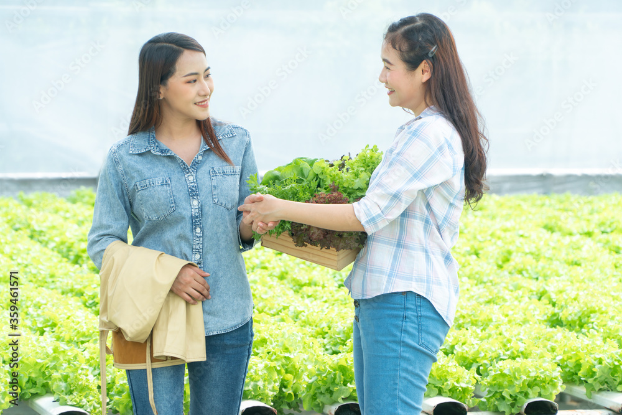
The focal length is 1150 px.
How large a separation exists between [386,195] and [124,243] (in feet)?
3.55

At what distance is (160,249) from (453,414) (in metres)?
2.98

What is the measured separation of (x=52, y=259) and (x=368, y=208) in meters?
8.65

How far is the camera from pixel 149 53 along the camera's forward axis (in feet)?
13.6

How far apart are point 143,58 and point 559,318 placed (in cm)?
579

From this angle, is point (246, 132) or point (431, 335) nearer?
point (431, 335)

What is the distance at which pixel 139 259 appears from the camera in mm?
3977

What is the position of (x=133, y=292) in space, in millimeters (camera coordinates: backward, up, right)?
(-3928, -290, -605)

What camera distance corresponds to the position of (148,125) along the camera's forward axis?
4355 millimetres

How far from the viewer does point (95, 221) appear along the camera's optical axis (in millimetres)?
4172

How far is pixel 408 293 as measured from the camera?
3738 mm

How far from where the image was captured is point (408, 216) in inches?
149

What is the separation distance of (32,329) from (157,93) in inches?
182

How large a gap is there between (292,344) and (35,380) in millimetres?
1571

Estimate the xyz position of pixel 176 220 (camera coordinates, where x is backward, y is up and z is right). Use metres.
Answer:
(-4.18, -0.05, -0.49)

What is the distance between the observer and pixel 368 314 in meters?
3.87

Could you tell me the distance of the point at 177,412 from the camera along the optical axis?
161 inches

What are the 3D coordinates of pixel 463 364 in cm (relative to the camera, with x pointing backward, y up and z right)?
(-743, -101, 98)

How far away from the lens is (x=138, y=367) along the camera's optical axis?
399 centimetres

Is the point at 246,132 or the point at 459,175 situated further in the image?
the point at 246,132

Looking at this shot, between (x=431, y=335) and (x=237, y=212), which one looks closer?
(x=431, y=335)
